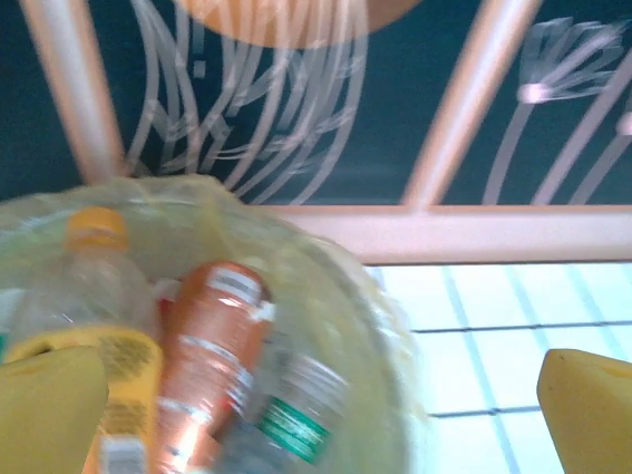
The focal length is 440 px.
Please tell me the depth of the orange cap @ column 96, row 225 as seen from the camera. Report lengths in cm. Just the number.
25.1

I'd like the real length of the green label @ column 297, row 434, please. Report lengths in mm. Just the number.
36

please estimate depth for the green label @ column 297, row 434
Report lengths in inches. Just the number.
9.2

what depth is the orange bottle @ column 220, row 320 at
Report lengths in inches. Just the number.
9.7

